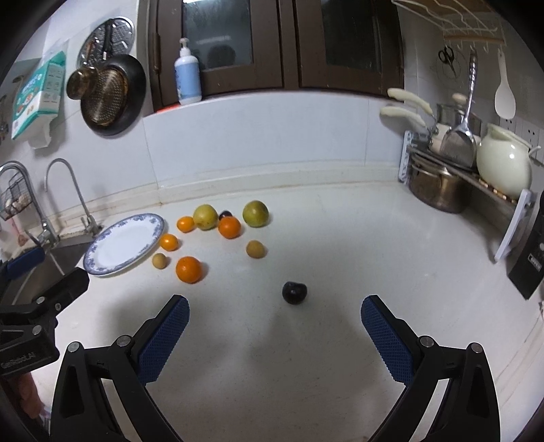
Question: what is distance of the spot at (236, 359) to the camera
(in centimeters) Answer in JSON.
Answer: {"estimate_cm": 19.2}

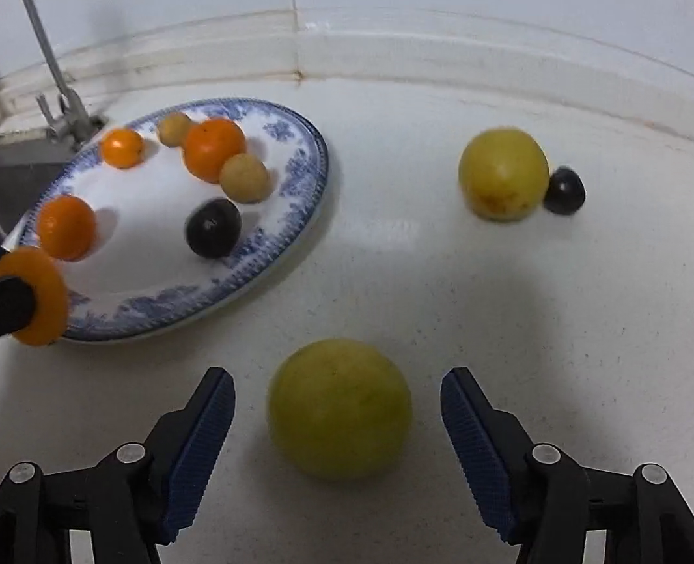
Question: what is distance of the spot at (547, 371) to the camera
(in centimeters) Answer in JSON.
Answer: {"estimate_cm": 15.4}

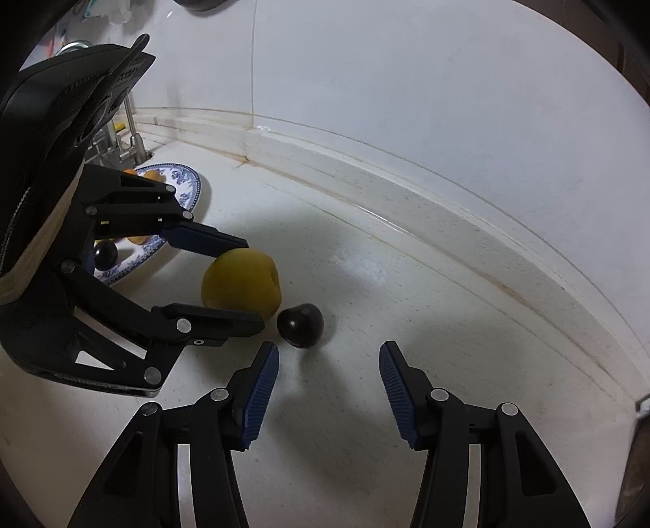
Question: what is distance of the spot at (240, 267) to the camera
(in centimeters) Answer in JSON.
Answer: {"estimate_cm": 13.3}

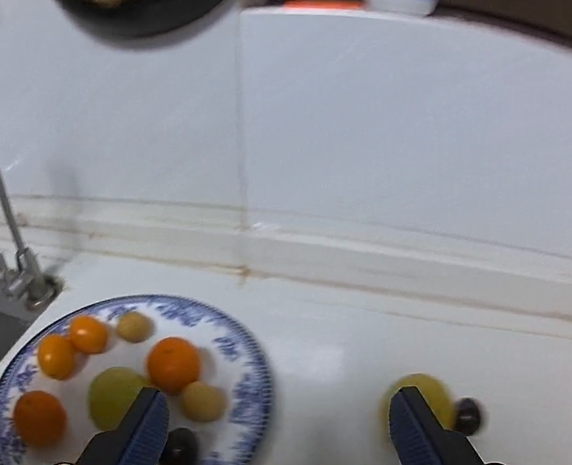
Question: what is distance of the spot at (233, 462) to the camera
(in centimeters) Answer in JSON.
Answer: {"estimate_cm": 21.3}

